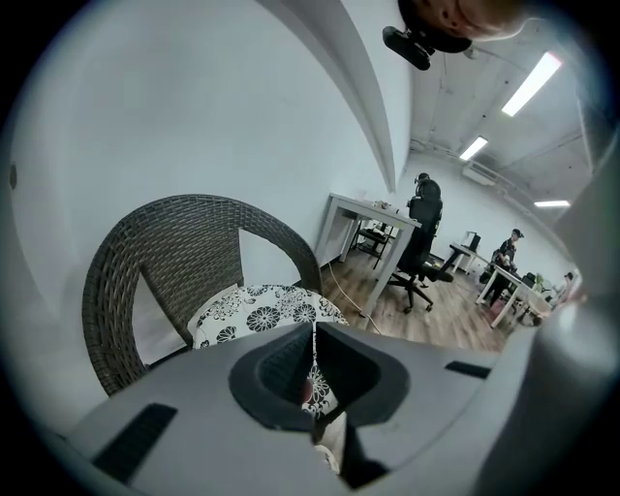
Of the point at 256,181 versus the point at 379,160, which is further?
the point at 379,160

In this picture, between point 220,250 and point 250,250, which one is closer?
point 220,250

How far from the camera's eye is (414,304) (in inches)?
52.84

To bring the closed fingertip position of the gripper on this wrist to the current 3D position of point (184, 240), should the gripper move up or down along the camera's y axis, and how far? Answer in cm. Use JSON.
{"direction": "up", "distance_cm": 7.0}

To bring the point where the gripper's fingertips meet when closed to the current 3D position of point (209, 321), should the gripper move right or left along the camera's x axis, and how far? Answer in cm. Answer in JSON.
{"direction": "left", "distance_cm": 25.5}

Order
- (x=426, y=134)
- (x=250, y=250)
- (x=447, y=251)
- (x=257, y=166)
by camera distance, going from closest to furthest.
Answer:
(x=257, y=166) < (x=250, y=250) < (x=426, y=134) < (x=447, y=251)

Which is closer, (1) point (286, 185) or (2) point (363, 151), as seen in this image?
(1) point (286, 185)

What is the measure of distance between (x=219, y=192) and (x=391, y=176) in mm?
2955

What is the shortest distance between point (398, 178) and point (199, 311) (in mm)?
4259

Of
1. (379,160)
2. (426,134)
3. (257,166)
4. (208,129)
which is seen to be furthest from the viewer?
(426,134)

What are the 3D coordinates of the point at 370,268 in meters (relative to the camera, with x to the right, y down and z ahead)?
(0.775, 0.273, 1.831)

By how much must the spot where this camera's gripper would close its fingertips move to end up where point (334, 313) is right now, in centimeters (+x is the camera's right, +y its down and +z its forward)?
(6.2, 14.2, 30.3)

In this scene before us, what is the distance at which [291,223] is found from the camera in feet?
2.43

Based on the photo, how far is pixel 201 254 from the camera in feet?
1.04

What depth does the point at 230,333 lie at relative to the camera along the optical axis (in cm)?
28.8

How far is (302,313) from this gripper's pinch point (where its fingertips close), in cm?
33.5

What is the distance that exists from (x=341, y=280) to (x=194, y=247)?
130.2 cm

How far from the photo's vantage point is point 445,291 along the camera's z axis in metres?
1.84

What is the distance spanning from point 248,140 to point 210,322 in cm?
53.0

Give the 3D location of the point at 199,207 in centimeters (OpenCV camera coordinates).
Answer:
(-28.1, -10.1, 30.7)

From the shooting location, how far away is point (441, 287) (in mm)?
1943

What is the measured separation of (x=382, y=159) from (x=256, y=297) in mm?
2252

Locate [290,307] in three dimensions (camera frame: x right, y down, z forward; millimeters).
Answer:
(-65, 181, 424)

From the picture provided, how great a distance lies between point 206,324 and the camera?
0.28m

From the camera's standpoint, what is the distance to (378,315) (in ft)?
3.57

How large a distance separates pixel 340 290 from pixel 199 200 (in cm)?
122.2

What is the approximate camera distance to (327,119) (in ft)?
2.03
